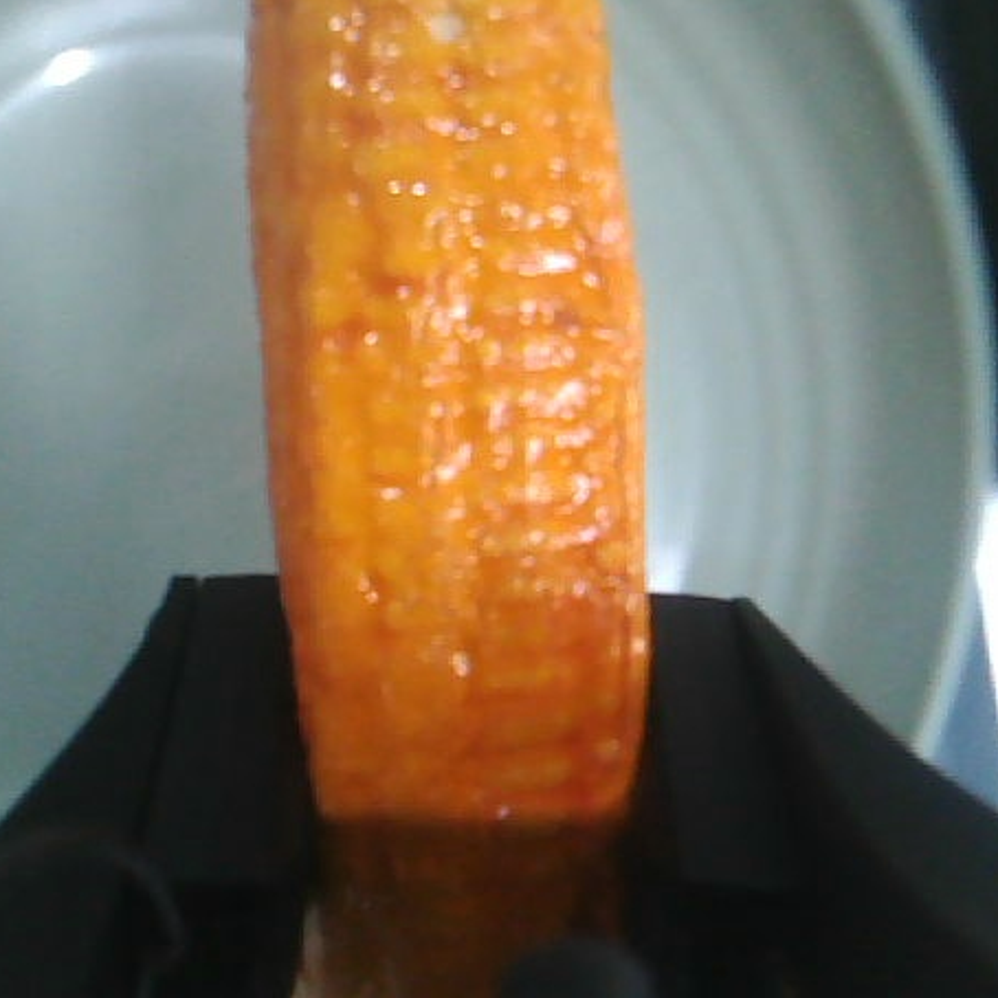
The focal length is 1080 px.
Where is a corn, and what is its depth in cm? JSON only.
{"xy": [456, 383], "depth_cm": 8.2}
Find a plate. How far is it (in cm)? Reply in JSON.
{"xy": [7, 363], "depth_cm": 14.4}
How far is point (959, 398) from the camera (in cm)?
14.5
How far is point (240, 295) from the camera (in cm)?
14.9
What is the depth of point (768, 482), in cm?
15.9
